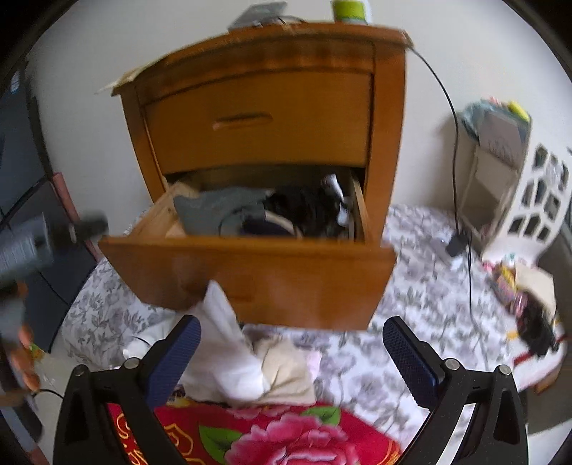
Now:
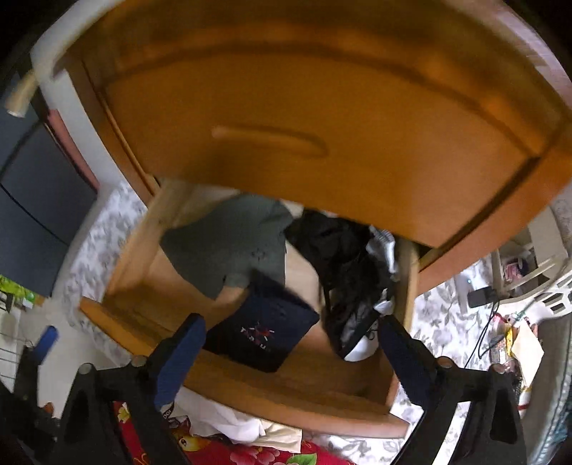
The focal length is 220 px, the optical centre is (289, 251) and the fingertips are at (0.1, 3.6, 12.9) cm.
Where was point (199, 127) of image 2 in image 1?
[205, 125]
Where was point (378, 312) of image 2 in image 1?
[342, 226]
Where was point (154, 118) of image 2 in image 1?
[178, 125]
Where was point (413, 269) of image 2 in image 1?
[357, 190]
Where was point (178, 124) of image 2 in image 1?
[192, 125]
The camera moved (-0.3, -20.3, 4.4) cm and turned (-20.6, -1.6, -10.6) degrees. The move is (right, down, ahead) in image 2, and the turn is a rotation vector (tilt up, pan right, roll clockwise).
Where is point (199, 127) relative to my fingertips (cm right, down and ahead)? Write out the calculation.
In image 1: (205, 125)
Lens distortion: too large to triangulate
Depth ≈ 15.2 cm
Right of the camera ≈ -7.6 cm
Down from the camera ≈ -10.4 cm
From the fingertips = (right, down, depth) - fingertips = (-7.6, -10.4, 15.2) - (0.1, 3.6, 12.9) = (-7.7, -14.0, 2.3) cm
Between the fingers? no
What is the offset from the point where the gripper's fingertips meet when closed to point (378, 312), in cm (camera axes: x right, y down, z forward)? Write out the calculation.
In image 1: (342, 226)
Lens distortion: small
Corrected for the turn = (342, 226) rotated by (20.6, 1.6, 10.6) degrees = (367, 151)
Parallax in y = 151 - 312 = -161 px
Pixels from centre = 151 - 251 = -100 px
Depth = (focal length * move down - pixels from centre * move ahead) / parallax = (220 * (-20.3) - (-100) * 4.4) / (-161) = (-4466 - (-440)) / (-161) = -4026 / (-161) = 25.0 cm
Right of the camera ≈ 10.9 cm
Down from the camera ≈ 7.5 cm
From the fingertips = (right, down, depth) - fingertips = (10.9, 7.5, 25.0) - (0.1, 3.6, 12.9) = (10.8, 3.9, 12.1) cm
Between the fingers? no
